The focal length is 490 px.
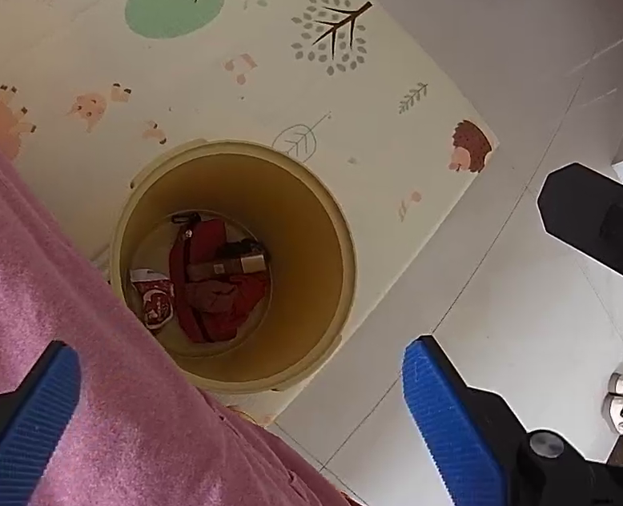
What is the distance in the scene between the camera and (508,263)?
3.506 feet

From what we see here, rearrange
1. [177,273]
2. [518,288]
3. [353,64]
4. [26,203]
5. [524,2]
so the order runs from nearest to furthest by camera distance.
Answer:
[26,203]
[177,273]
[353,64]
[518,288]
[524,2]

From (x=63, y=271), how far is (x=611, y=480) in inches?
12.50

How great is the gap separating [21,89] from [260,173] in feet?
1.538

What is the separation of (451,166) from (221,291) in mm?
569

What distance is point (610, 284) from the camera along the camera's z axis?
1.232 m

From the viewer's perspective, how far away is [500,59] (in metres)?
1.179

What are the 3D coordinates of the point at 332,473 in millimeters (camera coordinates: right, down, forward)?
(49, 403, 840)

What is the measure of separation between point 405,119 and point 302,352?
1.998 ft

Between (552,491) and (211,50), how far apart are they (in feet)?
2.988

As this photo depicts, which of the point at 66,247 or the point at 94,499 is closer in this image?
the point at 94,499

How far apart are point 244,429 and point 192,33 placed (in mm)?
731

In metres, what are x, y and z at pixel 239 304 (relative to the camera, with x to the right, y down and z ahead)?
(-0.111, 0.081, 0.763)

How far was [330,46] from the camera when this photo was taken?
0.949m

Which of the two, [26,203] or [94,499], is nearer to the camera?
[94,499]

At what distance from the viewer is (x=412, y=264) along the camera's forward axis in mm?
962

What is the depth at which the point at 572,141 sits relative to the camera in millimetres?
1248

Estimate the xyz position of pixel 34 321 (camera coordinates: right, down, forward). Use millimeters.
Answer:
(-144, 39, 229)

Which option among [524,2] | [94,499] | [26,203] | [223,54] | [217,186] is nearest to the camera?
[94,499]

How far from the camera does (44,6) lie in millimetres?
727

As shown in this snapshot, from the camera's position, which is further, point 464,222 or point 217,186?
point 464,222

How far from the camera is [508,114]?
114.8 centimetres

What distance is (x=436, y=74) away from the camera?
1050 millimetres
